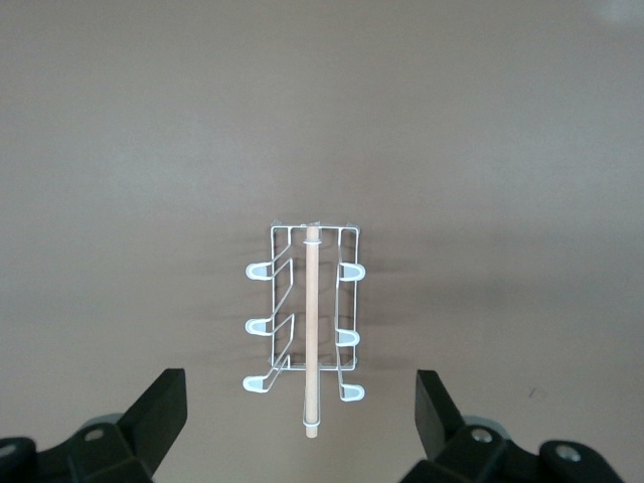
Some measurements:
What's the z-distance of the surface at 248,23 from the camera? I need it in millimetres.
562 mm

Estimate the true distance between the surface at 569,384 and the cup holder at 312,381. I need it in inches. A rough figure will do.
18 in

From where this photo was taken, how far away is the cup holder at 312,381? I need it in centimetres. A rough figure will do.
45 cm

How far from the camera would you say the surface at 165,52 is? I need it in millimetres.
567 mm

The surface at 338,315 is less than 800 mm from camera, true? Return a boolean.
True

